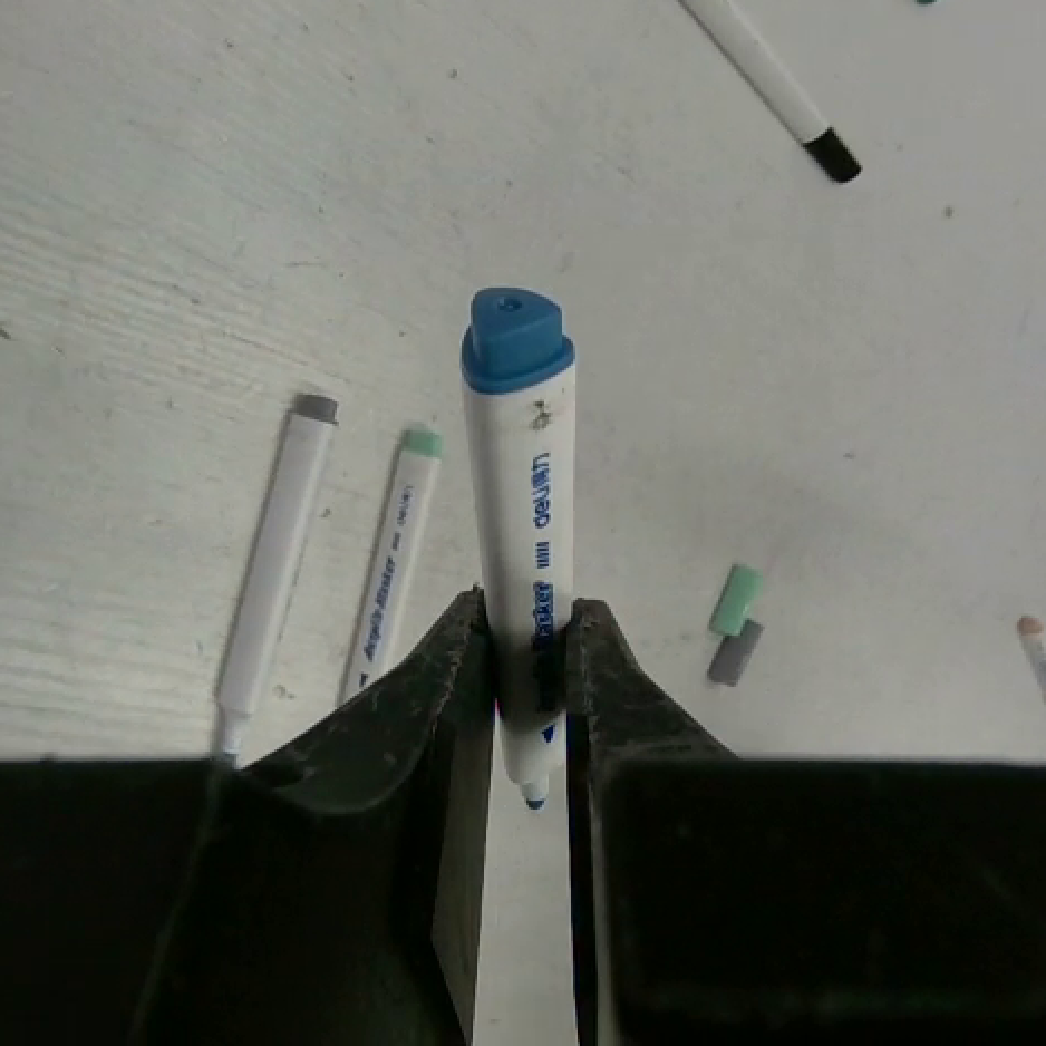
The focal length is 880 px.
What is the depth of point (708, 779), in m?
0.034
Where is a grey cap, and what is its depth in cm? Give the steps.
Position in the image: (730, 656)
Opposite edges: (718, 684), (750, 620)
Span in pixels = sqrt((750 - 718)**2 + (684 - 620)**2) = 72 px
Physical span ~ 3.2 cm
Distance from the camera = focal length * physical span / span in pixels = 880 * 3.2 / 72 = 39.1 cm
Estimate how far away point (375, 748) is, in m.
0.083
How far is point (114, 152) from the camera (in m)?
0.212
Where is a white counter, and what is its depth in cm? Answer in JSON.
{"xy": [74, 224], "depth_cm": 20.9}
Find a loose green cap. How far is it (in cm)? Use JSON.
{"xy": [739, 598], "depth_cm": 38.2}
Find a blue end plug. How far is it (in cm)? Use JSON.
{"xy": [518, 342], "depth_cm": 10.0}
